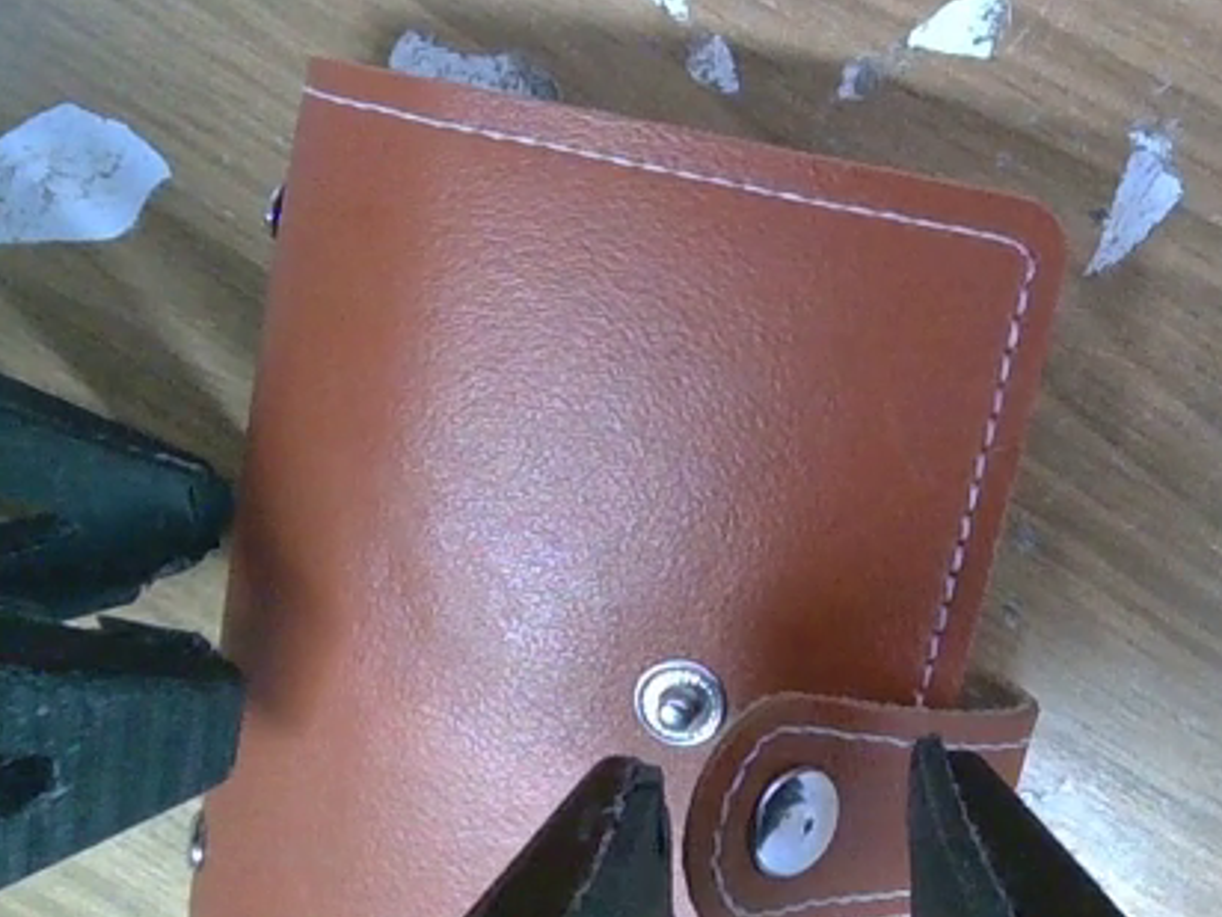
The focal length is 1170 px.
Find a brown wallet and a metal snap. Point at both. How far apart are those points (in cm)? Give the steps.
Brown wallet: at (633, 443), depth ≈ 10.6 cm
Metal snap: at (796, 817), depth ≈ 10.4 cm
Difference across the image ≈ 3.7 cm
Depth difference = 10.6 − 10.4 = 0.2 cm
Distance = √(difference across the image² + depth difference²) = √(3.7² + 0.2²) = 3.7 cm
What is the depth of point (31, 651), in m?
0.095
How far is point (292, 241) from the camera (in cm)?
11.3
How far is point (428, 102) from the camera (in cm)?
10.5
